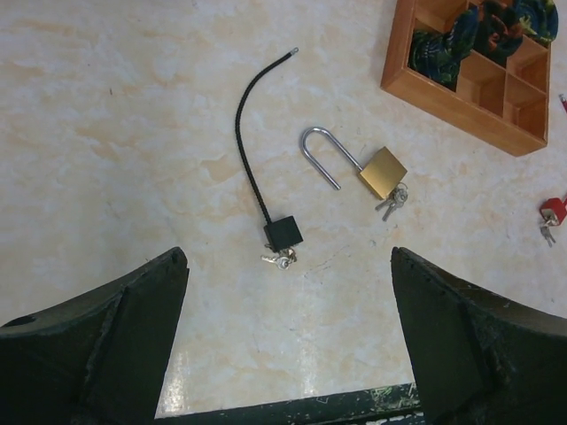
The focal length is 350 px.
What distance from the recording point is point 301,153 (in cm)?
41.2

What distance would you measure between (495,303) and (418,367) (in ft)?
0.14

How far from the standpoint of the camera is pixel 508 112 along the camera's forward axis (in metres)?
0.55

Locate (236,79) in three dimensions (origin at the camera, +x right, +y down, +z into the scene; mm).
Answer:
(-60, -156, 403)

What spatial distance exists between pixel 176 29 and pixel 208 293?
296 mm

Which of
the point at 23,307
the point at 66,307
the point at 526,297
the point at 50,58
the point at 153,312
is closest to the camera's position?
the point at 66,307

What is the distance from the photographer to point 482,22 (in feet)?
1.52

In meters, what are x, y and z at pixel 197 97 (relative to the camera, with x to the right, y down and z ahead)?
(-0.101, -0.128, 0.382)

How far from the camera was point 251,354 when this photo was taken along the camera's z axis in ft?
1.15

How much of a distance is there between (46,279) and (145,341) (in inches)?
10.26

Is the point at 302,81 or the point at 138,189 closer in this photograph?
the point at 138,189

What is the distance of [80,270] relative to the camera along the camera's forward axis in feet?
1.03

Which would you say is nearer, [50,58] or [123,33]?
[50,58]

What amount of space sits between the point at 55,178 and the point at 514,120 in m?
0.64

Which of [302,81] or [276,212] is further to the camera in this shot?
[302,81]

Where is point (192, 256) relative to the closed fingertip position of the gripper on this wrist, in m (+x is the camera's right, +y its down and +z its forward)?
(-0.097, 0.024, 0.199)

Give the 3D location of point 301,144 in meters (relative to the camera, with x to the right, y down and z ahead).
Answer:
(0.016, -0.081, 0.411)

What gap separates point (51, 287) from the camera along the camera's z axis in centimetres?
30.3

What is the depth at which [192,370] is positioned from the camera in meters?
0.33

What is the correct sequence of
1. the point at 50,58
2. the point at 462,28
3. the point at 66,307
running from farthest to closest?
1. the point at 462,28
2. the point at 50,58
3. the point at 66,307

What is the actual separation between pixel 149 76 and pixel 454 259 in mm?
436

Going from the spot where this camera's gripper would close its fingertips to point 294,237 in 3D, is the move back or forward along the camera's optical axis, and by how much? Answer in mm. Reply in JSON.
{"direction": "forward", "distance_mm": 218}

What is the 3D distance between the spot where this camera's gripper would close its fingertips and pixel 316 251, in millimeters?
249

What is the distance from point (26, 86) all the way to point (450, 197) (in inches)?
20.03

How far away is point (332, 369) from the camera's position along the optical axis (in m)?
0.38

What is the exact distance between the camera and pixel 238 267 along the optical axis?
14.23 inches

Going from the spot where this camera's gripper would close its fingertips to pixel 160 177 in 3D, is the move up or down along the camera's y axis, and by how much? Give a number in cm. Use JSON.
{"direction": "up", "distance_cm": 5.5}
